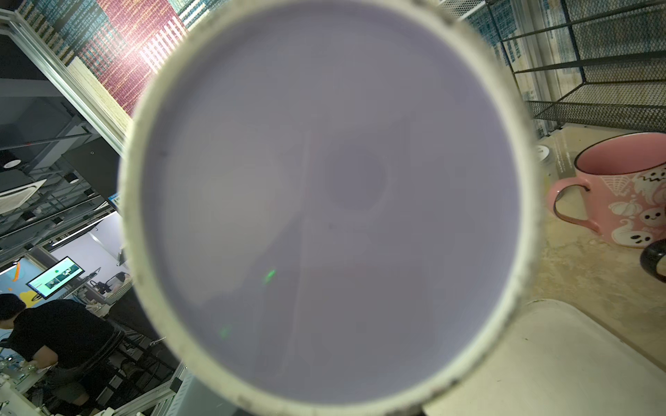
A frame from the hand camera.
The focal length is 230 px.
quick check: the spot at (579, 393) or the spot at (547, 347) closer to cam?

the spot at (579, 393)

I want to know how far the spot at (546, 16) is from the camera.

about 0.493 meters

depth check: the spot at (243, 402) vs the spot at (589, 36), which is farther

the spot at (589, 36)

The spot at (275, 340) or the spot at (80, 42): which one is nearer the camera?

the spot at (275, 340)

